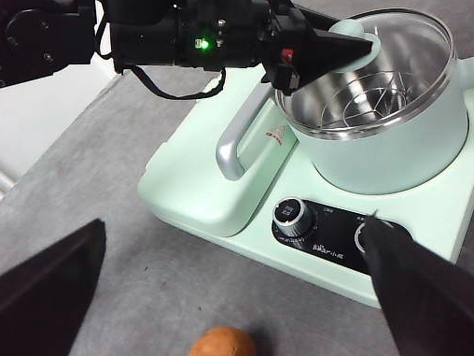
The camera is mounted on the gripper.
(1) How far must I push the gripper forward so the fingertips line up with the potato, in centimeters? Round it. Tell me briefly.
Solution: 17 cm from the fingertips.
(2) Find the left/right offset of the potato relative to the tips of the gripper. Answer in centimeters. Round it. Tell me briefly.
Solution: It's 1 cm to the left.
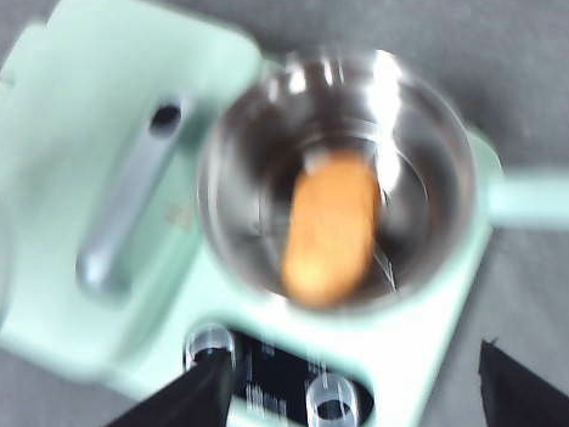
(3) How far must I push the gripper forward so the fingertips line up with the potato at column 330, row 229, in centimeters? Round it. Tell me briefly.
Solution: 17 cm from the fingertips.
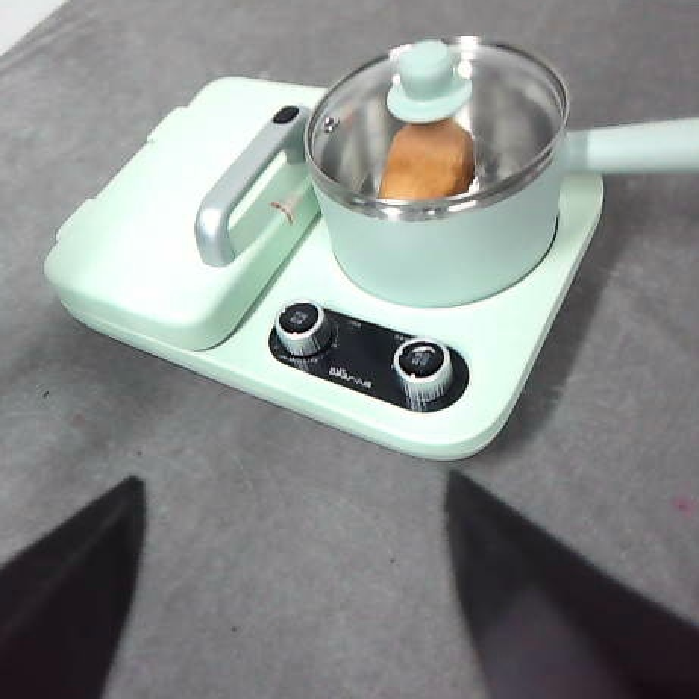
(4) How far must I push the gripper forward so the fingertips line up with the mint steamer at column 437, row 237, in centimeters? Round it. Tell me briefly.
Solution: 28 cm from the fingertips.
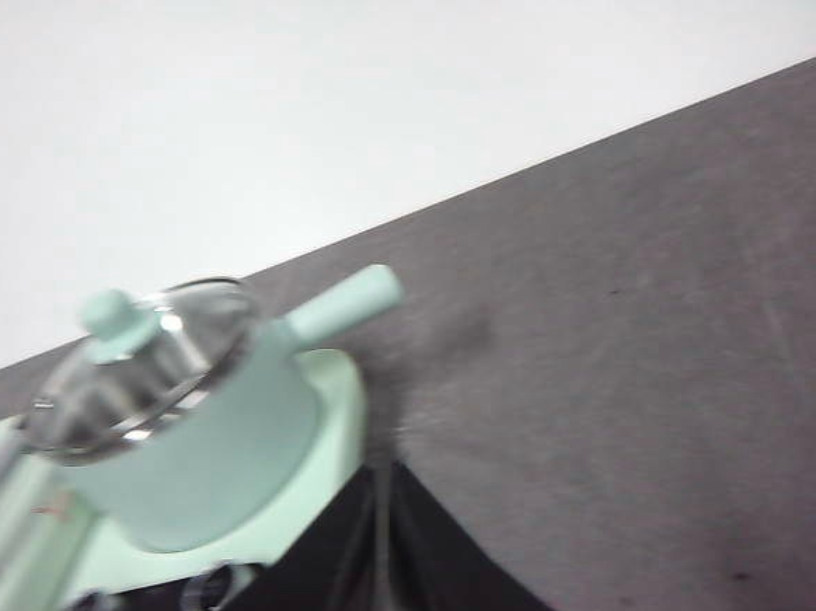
(5) How far must I push the gripper forward so the fingertips line up with the steamer at column 198, row 447, in centimeters? Round it. Tell me briefly.
Solution: 19 cm from the fingertips.
